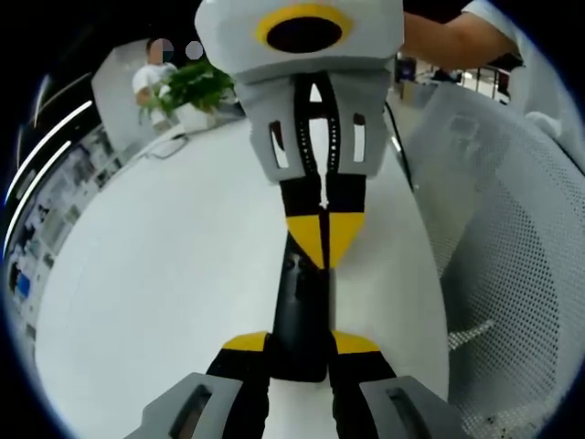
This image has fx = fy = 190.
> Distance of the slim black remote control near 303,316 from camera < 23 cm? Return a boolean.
true
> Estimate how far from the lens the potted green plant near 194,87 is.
39.3 cm
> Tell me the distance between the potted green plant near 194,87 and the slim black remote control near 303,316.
66.8 cm
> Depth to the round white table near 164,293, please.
15.7 cm
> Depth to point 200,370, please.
10.9 cm
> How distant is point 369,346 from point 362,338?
0.9 cm
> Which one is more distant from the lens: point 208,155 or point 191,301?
point 208,155
